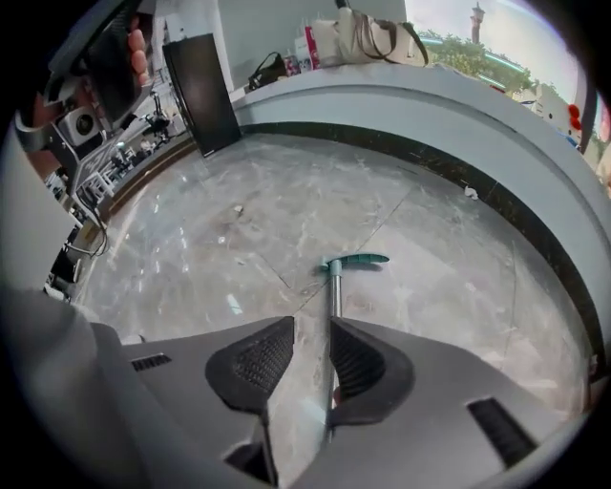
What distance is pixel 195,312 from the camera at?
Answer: It's 22.7 cm away.
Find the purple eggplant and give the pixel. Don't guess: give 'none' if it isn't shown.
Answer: none
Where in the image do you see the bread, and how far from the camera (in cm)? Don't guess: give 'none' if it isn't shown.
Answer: none
